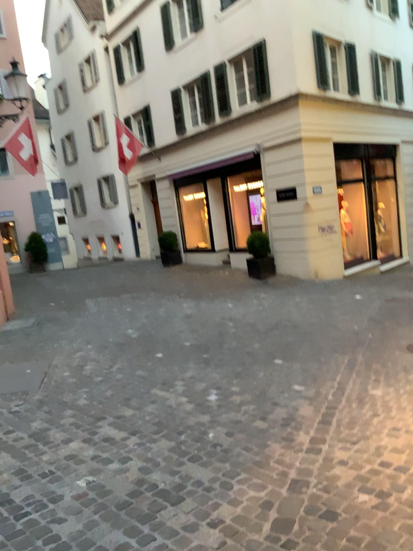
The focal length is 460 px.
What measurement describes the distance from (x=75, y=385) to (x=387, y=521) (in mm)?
3224

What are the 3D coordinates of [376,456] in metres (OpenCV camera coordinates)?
(1.06, 1.16, 2.85)

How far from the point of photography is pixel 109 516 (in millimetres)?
2367

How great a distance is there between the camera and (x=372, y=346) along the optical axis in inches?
186

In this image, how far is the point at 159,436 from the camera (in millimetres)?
3342

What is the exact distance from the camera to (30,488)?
273 centimetres

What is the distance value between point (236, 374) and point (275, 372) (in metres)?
0.38

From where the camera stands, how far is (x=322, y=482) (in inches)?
103

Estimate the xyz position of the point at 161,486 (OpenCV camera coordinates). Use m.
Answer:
(-0.26, 1.26, 2.67)

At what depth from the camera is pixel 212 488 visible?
2.62 meters

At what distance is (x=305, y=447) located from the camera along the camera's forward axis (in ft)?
9.99

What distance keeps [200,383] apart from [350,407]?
56.0 inches

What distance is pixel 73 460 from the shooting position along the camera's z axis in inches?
121

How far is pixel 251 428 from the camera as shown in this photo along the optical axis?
3.40 meters

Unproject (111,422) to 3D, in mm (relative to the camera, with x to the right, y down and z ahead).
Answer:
(-750, 1220, 3676)
